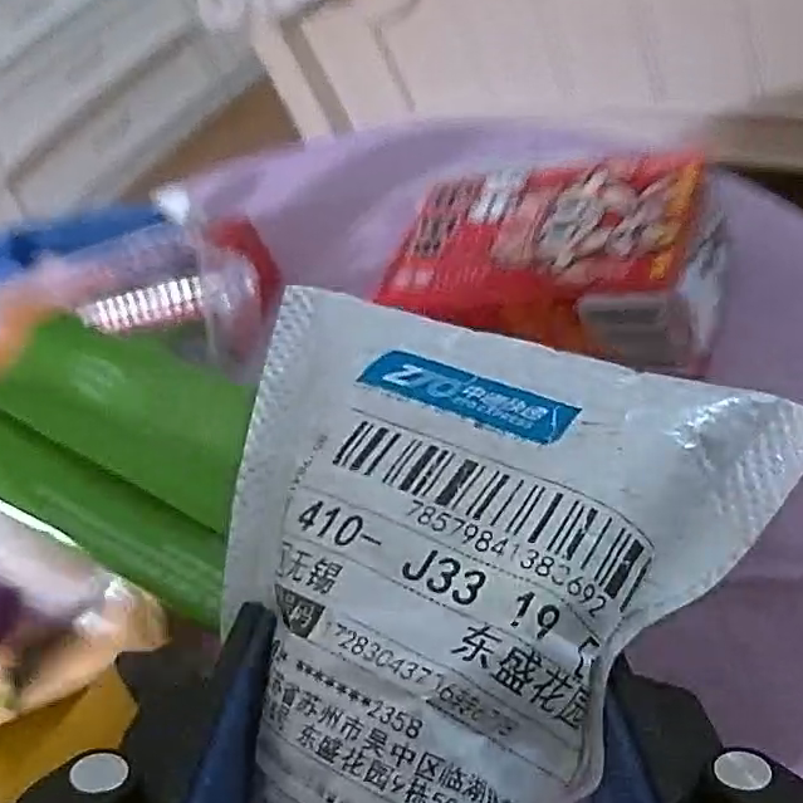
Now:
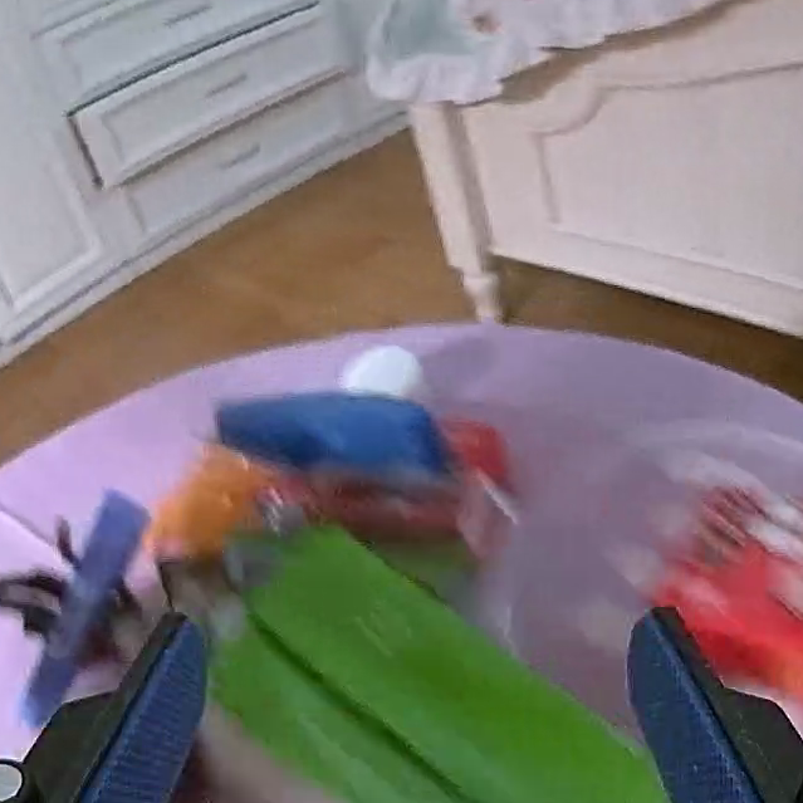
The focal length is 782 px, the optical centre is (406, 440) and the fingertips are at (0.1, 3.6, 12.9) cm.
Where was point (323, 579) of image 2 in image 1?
[43, 354]
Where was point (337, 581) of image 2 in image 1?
[55, 351]
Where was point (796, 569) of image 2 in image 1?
[512, 228]
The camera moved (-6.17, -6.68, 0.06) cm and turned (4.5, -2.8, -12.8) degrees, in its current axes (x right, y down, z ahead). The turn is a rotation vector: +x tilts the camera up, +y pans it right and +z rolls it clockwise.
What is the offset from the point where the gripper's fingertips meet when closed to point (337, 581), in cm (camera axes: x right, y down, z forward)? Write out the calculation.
In image 1: (55, 351)
Lens distortion: large, but it has little effect on this depth
Without the rotation = (55, 351) rotated by (-4.5, 2.8, 12.8) degrees = (123, 344)
Parallax in y = 344 − 581 = -237 px
Pixels from centre = 344 − 440 = -96 px
Depth = (focal length × move down − pixels from centre × move ahead) ÷ parallax = (782 × (-6.68) − (-96) × 0.06) ÷ (-237) = (-5223.76 − (-5.76)) ÷ (-237) = -5218 ÷ (-237) = 22.0 cm
Right of the camera = (x − centre x) × depth ÷ focal length = (337 − 406) × 22.0 ÷ 782 = -1.9 cm
Down from the camera = (y − centre y) × depth ÷ focal length = (581 − 440) × 22.0 ÷ 782 = 4.0 cm
From the fingertips = (right, down, depth) − fingertips = (-1.9, 4.0, 22.0) − (0.1, 3.6, 12.9) = (-2.0, 0.4, 9.1) cm
Between the fingers? no
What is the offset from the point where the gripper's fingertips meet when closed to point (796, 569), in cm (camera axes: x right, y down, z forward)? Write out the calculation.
In image 1: (512, 228)
Lens distortion: too large to triangulate
Depth by eye ≈ 19.6 cm
Right of the camera ≈ 10.8 cm
Down from the camera ≈ 3.6 cm
From the fingertips = (right, down, depth) − fingertips = (10.8, 3.6, 19.6) − (0.1, 3.6, 12.9) = (10.7, 0.0, 6.7) cm
Between the fingers? no
